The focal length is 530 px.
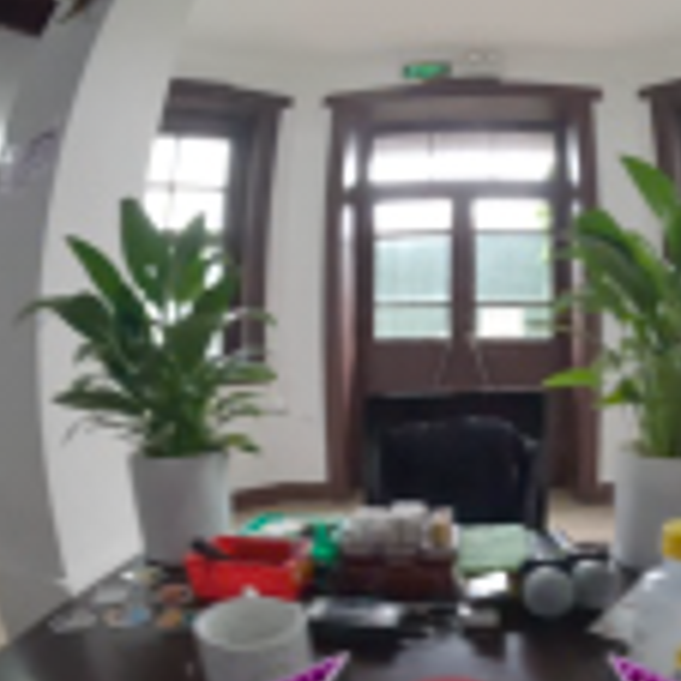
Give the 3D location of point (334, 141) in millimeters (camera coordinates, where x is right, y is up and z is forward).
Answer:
(-128, 1664, 4197)

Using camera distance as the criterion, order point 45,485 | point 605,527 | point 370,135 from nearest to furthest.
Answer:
point 45,485 < point 605,527 < point 370,135

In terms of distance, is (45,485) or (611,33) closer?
(45,485)

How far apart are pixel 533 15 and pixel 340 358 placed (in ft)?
10.41

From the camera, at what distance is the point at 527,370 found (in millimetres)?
4275

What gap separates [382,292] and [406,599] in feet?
13.08

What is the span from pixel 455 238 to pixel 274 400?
200.3 centimetres

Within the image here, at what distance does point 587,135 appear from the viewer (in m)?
3.81

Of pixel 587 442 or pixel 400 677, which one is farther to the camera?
pixel 587 442

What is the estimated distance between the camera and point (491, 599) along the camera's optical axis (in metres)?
0.55

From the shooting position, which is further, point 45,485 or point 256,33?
point 256,33

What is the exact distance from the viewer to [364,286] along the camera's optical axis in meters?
4.48

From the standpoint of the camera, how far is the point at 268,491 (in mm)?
4309

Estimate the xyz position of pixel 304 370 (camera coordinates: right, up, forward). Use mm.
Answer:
(-296, -232, 4283)

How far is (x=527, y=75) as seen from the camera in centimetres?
391.0

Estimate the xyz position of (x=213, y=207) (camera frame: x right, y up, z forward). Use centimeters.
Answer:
(-106.0, 109.9, 412.8)

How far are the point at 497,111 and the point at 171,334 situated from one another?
4.20m

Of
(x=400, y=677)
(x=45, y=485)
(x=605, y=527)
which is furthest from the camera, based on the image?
(x=605, y=527)

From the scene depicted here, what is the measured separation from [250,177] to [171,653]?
404.7 centimetres

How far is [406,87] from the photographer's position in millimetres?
4023

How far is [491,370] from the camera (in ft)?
14.27

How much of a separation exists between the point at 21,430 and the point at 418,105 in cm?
389.3

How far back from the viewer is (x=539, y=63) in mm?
3881
